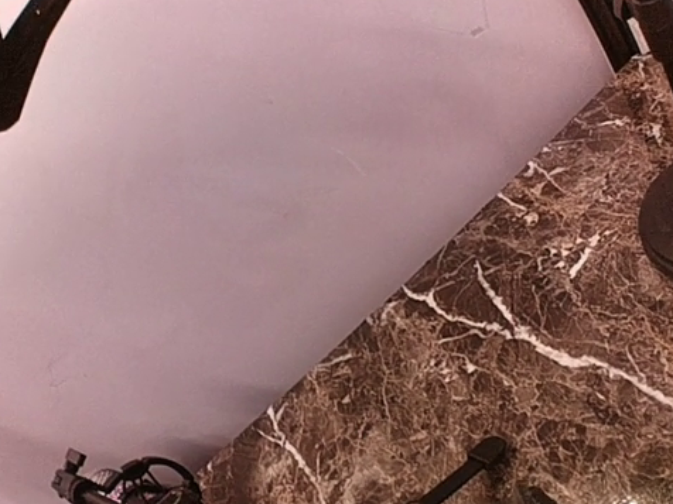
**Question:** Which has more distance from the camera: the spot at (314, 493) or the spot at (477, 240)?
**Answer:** Comparing how far the spot at (477, 240) and the spot at (314, 493) are from the camera, the farther is the spot at (477, 240).

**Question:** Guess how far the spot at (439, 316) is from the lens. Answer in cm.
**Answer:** From the viewpoint of this photo, the spot at (439, 316) is 35.5 cm away.

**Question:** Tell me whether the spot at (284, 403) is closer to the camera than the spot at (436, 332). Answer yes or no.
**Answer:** no

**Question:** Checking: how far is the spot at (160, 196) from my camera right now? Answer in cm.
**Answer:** In this image, the depth of the spot at (160, 196) is roughly 38.7 cm.

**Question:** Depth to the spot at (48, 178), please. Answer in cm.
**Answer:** The z-distance from the camera to the spot at (48, 178) is 35.4 cm.

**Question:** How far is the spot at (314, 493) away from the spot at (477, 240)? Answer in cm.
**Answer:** The distance from the spot at (314, 493) to the spot at (477, 240) is 23.5 cm.

